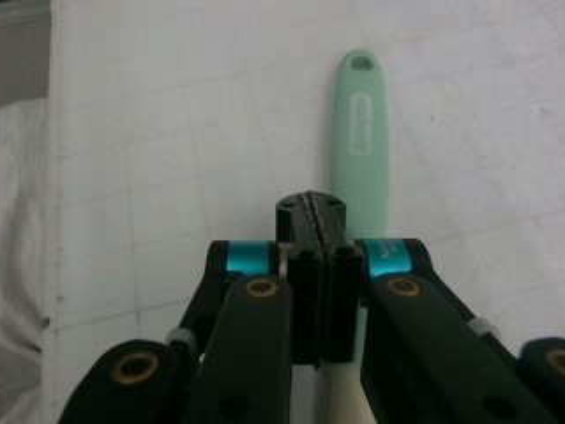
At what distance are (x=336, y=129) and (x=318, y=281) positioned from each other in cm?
6.7

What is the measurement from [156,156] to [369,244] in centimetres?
8.1

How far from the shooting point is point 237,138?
130 mm

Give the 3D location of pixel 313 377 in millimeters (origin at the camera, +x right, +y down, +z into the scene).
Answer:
(7, 38, 89)

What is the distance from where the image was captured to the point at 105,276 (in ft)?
0.36

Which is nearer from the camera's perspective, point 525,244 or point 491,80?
point 525,244

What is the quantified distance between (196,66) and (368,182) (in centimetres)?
7.9

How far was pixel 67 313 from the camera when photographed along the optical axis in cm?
10.6

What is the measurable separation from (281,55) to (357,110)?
0.130ft

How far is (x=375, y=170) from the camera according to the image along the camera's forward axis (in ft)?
0.40

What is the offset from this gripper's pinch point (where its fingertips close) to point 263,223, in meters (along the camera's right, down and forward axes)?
(-0.010, -0.003, 0.004)

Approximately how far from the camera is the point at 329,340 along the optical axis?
0.08 meters

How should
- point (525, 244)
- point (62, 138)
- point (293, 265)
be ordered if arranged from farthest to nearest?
point (62, 138) > point (525, 244) > point (293, 265)

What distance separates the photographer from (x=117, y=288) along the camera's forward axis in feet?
0.36

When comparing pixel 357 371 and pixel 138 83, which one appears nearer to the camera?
pixel 357 371

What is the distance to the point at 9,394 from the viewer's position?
0.17 metres

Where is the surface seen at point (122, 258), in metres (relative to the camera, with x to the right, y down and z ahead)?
(-0.048, 0.014, 0.113)

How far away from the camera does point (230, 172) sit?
0.409ft

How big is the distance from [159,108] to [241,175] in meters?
0.04

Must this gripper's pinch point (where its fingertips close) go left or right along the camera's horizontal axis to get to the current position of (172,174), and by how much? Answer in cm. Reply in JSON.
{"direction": "left", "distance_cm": 4.1}

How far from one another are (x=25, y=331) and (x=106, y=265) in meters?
0.10

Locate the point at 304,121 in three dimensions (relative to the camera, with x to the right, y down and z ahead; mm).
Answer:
(7, -31, 132)

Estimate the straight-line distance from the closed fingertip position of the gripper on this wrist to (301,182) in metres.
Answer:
0.02

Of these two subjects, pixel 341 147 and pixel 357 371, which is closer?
pixel 357 371

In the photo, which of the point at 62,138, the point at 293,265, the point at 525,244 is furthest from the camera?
the point at 62,138

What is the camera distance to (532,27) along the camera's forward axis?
0.15 meters

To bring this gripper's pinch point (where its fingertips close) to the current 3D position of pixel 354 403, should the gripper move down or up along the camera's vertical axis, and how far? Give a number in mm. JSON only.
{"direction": "down", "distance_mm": 34}
